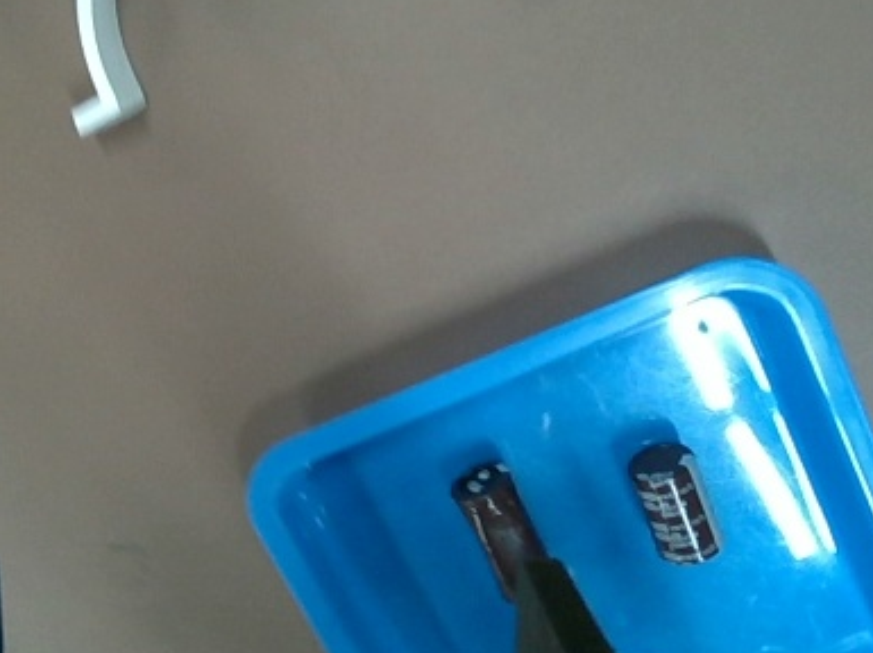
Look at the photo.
Q: Which direction and how far sideways to align the fingertips with the dark brown cylindrical capacitor at (665,472)? Use a full sentence.
A: The lateral move that lines the hand up with the dark brown cylindrical capacitor at (665,472) is 16 cm to the right.
Q: Robot self-check: advance 10 cm in gripper direction; still short of the dark brown cylindrical capacitor at (665,472)?
A: yes
